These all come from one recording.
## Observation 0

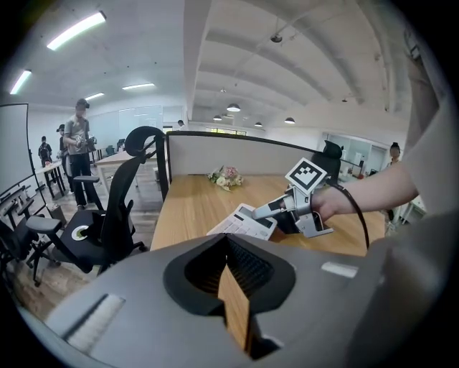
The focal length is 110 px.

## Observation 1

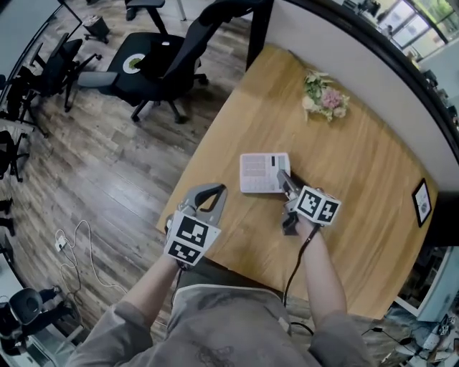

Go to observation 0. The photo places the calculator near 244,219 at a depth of 28 cm.
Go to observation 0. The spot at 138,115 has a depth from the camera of 352 cm.
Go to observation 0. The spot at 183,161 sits 61 cm from the camera.
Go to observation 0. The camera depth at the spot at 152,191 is 179 cm.
